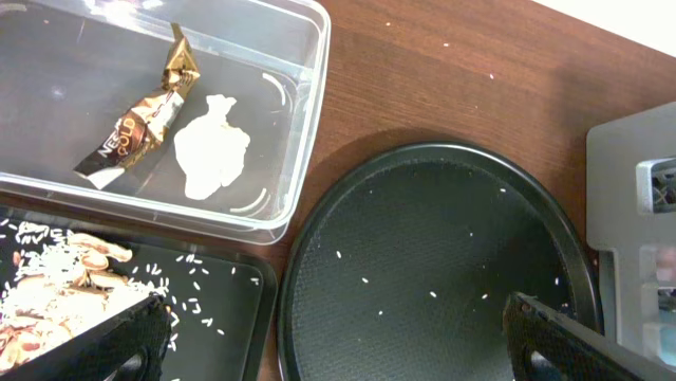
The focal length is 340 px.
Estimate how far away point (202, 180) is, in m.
0.289
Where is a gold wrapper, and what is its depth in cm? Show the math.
Pixel: (142, 126)
Edges: (97, 186), (190, 48)
Size in the image = sqrt((190 - 97)**2 + (186 - 48)**2) = 166 px
Physical size ~ 14.0 cm
Depth = focal length * physical size / size in the image = 340 * 14.0 / 166 = 28.7 cm
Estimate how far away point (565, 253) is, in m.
0.408
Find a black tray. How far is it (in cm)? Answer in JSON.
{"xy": [214, 356], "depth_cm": 29.9}
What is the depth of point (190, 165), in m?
0.286
